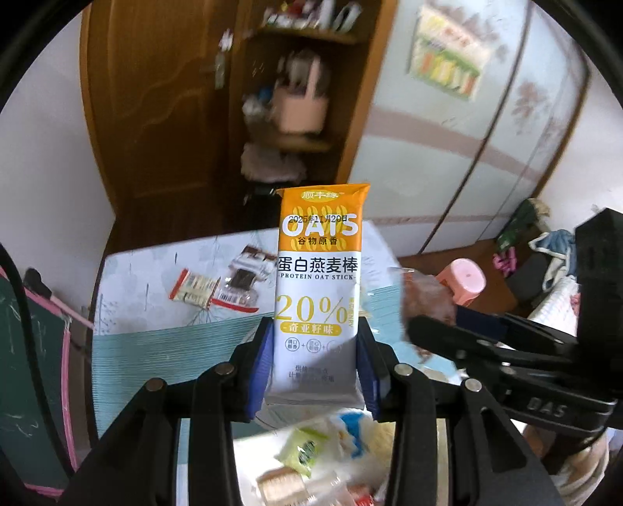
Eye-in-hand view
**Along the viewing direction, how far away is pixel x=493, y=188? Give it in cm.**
Pixel x=493, y=188 sits about 121.5 cm away.

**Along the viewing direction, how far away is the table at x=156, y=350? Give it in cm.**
The table at x=156, y=350 sits about 32.0 cm away.

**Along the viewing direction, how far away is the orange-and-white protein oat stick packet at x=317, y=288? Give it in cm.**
The orange-and-white protein oat stick packet at x=317, y=288 sits about 11.2 cm away.

